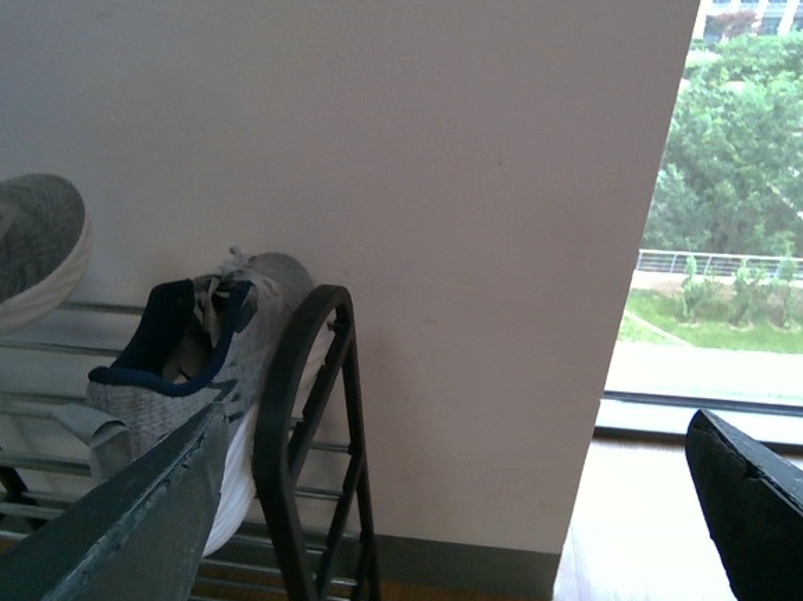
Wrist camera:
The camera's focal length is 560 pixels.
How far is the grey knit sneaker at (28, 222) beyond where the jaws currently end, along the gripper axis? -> roughly 0.270 m
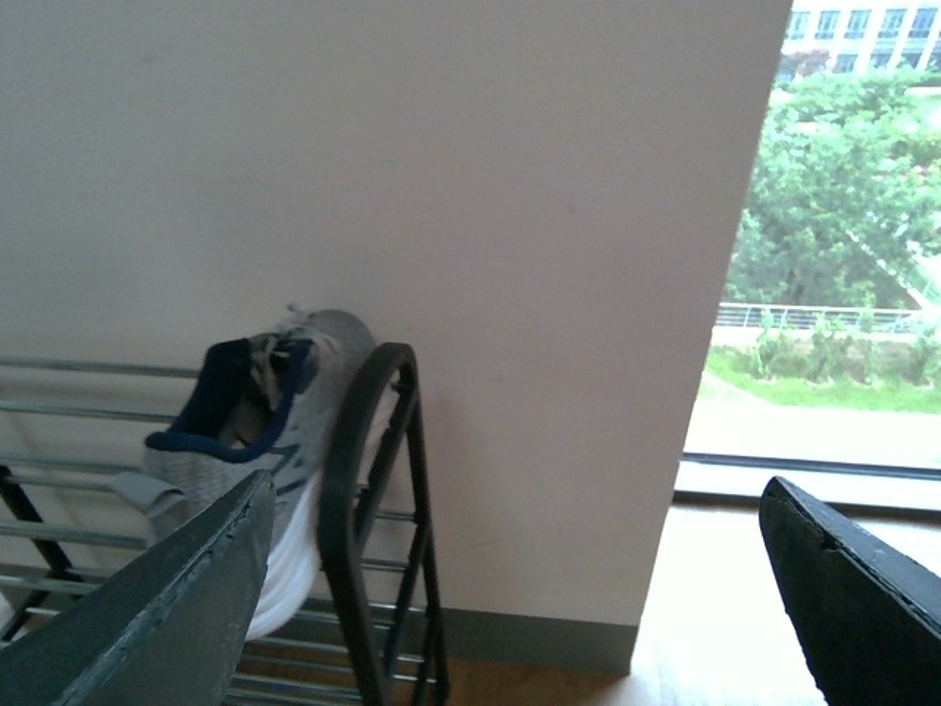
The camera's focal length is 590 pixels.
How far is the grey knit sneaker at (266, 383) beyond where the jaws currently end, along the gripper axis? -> roughly 0.236 m
